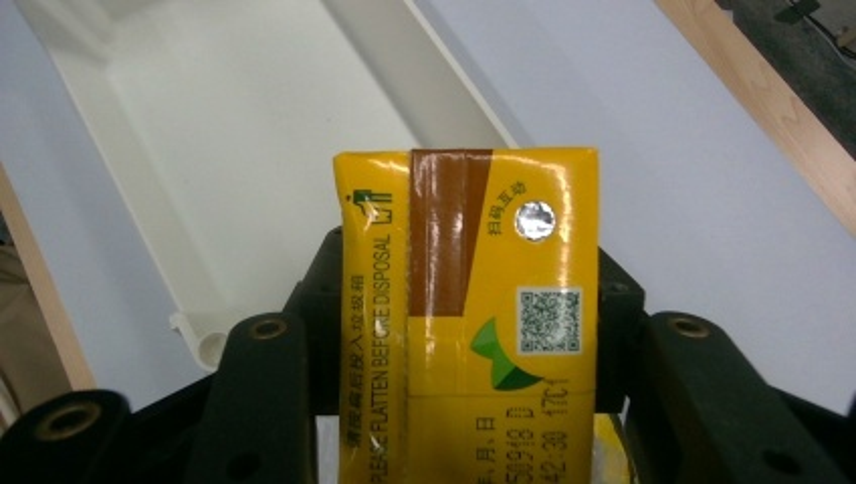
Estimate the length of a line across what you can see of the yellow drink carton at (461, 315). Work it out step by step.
True span ≈ 4.3 cm
Opposite edges: (342, 315), (596, 315)
Span in the image = 596 - 342 = 254 px
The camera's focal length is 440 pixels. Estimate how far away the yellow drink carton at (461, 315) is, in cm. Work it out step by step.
Distance = focal length · true span / span in the image = 440 · 4.3 / 254 = 7.4 cm
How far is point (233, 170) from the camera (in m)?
0.307
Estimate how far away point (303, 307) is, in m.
0.077
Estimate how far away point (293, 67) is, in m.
0.330
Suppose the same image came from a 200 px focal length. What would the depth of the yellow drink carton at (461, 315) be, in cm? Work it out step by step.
Distance = focal length · true span / span in the image = 200 · 4.3 / 254 = 3.4 cm
